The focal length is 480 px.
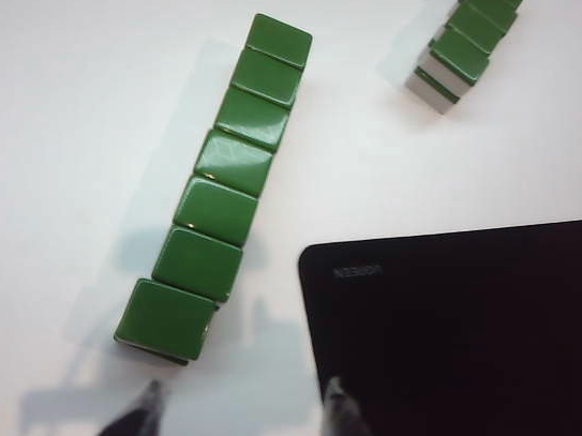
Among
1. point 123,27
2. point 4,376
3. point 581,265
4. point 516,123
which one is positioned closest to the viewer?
point 4,376

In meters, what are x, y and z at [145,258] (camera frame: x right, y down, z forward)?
(-0.091, 0.025, 0.305)

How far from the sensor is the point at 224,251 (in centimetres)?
27.5

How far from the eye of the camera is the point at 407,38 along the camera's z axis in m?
0.429

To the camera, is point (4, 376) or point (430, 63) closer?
point (4, 376)

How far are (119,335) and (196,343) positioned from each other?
39 mm

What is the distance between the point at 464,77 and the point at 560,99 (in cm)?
14.6

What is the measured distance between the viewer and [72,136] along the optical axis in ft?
1.040

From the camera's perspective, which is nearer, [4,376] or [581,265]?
[4,376]

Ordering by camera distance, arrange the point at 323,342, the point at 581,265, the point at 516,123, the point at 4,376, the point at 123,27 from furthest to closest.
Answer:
the point at 516,123
the point at 581,265
the point at 123,27
the point at 323,342
the point at 4,376

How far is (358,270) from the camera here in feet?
1.113

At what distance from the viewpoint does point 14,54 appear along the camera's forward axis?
12.76 inches

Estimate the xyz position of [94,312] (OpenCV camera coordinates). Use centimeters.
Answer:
(-11.5, 5.5, 28.8)

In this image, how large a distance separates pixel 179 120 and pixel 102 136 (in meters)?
0.053

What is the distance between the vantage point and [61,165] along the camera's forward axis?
309mm

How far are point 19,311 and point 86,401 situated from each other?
6.3cm

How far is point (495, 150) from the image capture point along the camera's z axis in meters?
0.415

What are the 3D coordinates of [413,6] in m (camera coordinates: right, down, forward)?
(0.112, -0.193, 0.444)

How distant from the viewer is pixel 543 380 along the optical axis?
0.353m

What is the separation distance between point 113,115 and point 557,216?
36.0 cm

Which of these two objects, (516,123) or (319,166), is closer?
(319,166)

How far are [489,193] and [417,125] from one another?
80 mm

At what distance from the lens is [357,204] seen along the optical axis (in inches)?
14.22
